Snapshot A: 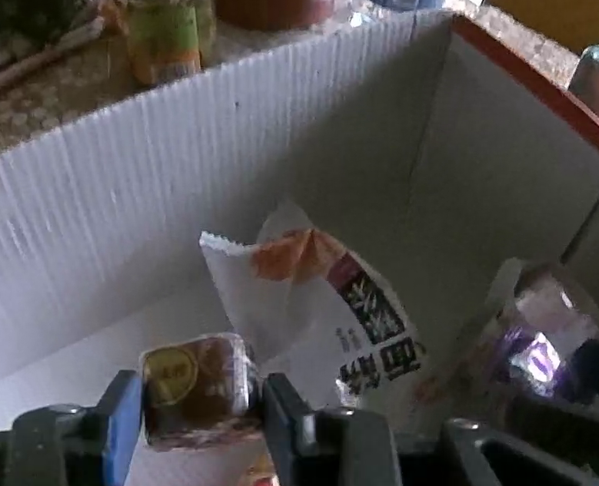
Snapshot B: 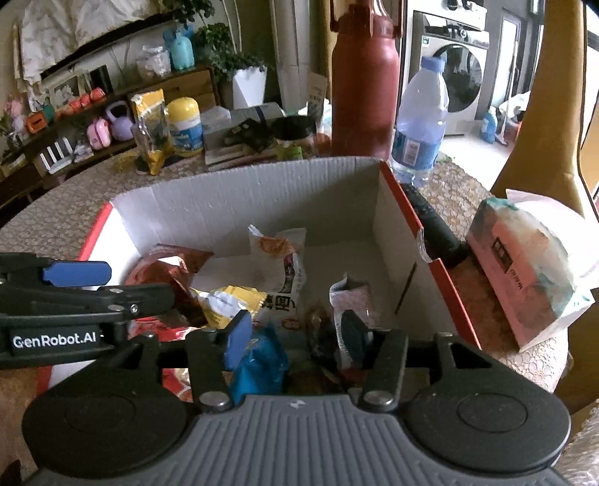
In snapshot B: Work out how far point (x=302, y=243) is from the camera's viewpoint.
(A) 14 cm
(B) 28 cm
(B)
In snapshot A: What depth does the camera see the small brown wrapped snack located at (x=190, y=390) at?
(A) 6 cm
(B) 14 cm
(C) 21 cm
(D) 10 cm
(B)
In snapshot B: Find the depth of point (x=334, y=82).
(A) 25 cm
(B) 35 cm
(B)
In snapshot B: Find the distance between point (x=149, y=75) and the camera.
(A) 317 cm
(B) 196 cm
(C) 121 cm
(C)
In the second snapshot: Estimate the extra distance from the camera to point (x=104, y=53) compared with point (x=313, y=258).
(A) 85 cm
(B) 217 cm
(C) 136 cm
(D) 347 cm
(A)
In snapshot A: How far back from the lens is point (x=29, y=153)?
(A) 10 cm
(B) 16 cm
(B)
